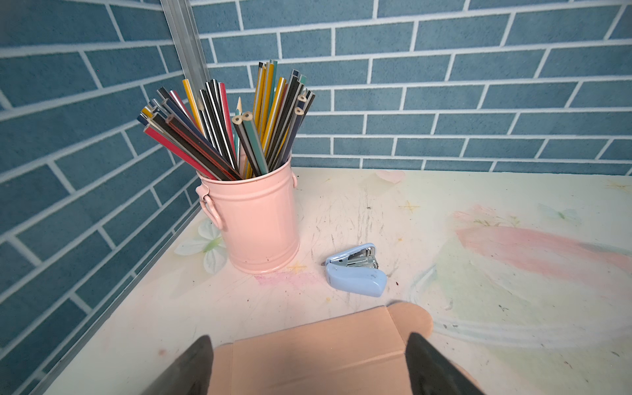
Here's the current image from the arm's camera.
Depth of the small blue stapler at pixel <355, 273> from the viewer in mm?
About 223 mm.
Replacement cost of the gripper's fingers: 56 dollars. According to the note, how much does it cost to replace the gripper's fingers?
56 dollars
Which one is closer to the lens, the surface at <173, 217> or the surface at <540, 217>, in this image?
The surface at <540, 217>.
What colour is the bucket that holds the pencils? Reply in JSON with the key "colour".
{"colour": "pink"}
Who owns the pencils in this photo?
The photo can't tell us who owns the pencils.
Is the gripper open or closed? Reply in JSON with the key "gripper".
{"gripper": "open"}
